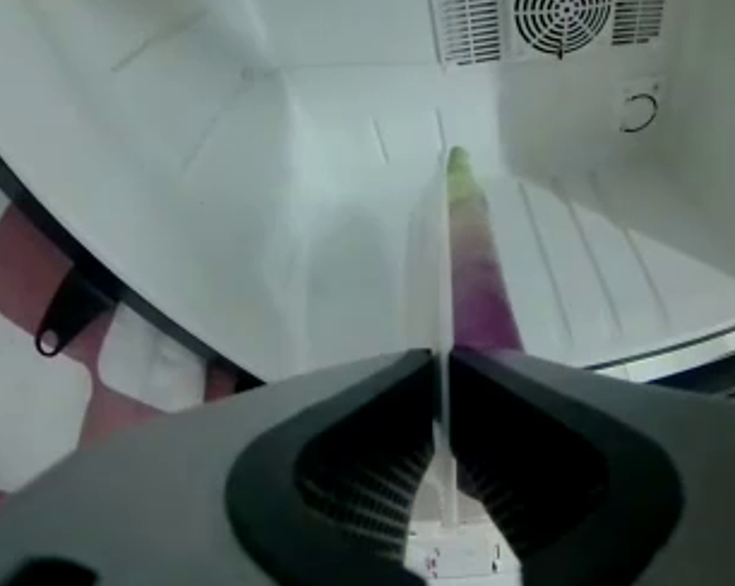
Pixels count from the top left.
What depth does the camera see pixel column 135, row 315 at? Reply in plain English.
214 millimeters from the camera.

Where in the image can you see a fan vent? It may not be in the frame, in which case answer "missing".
column 558, row 6

